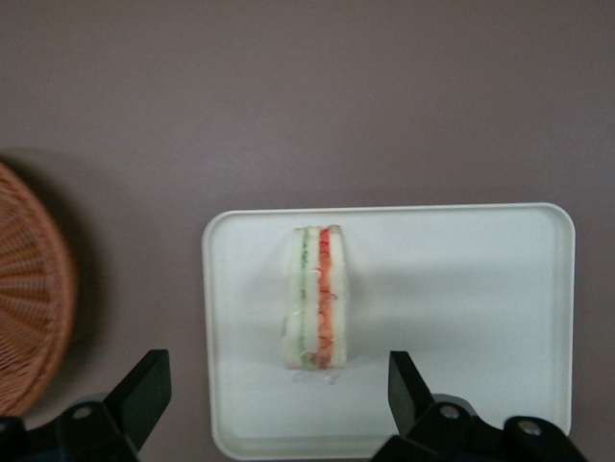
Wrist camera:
the surface at x=149, y=246 camera range	39.3 cm
sensor-to-reddish-brown wicker basket at pixel x=29, y=319 distance	38.2 cm
sensor-to-cream tray at pixel x=461, y=308 distance	39.4 cm
closer to camera (the surface at x=73, y=447 vs the sandwich at pixel x=316, y=299)	the surface at x=73, y=447
the surface at x=105, y=425 depth	9.8 cm
the surface at x=304, y=241 range from camera	37.8 cm
